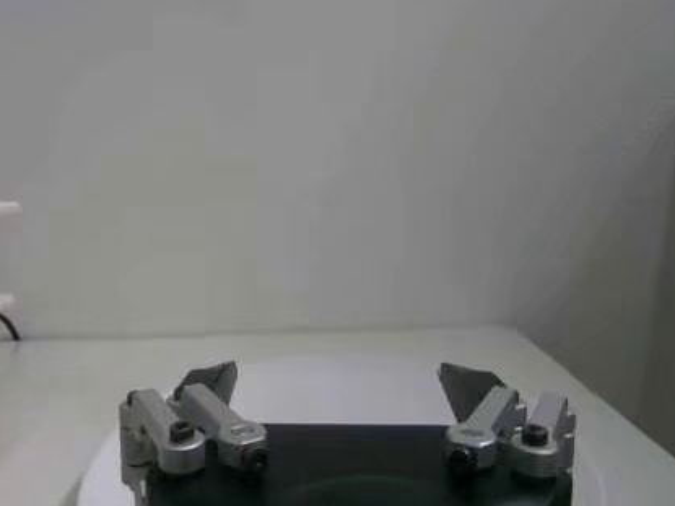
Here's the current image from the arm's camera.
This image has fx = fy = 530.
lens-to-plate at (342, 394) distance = 47 cm
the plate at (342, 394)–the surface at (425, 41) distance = 41 cm
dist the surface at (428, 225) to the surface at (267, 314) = 23 cm
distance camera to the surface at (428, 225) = 66 cm
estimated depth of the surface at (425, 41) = 62 cm
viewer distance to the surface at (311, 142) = 63 cm
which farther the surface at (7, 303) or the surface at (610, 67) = The surface at (610, 67)
